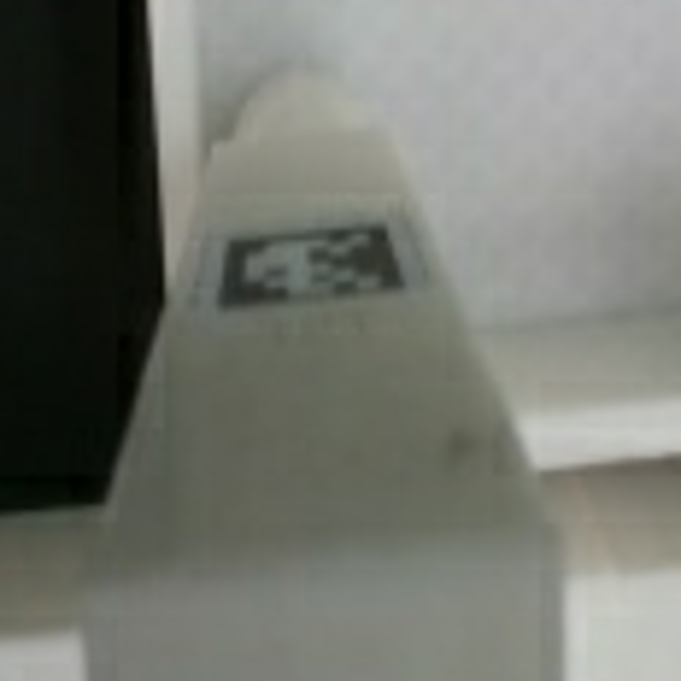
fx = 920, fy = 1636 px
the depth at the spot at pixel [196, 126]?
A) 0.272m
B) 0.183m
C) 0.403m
B
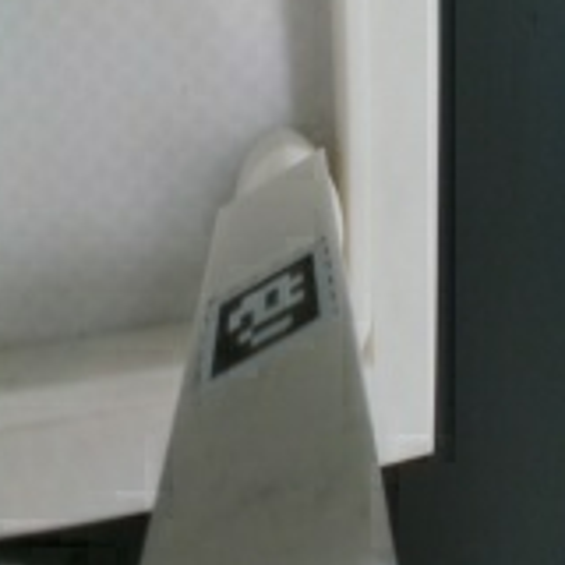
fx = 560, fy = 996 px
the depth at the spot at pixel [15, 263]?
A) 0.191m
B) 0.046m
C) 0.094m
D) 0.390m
A
